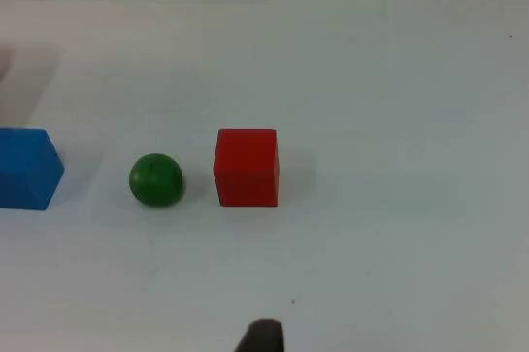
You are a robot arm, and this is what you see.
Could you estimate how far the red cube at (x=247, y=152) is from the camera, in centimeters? 47 centimeters
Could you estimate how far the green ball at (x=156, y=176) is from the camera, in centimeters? 48 centimeters
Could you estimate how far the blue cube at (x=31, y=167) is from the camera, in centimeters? 48 centimeters
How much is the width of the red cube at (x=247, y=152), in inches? 2 inches
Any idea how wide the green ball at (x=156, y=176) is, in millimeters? 42 millimeters
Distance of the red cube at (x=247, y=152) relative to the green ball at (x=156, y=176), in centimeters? 8 centimeters
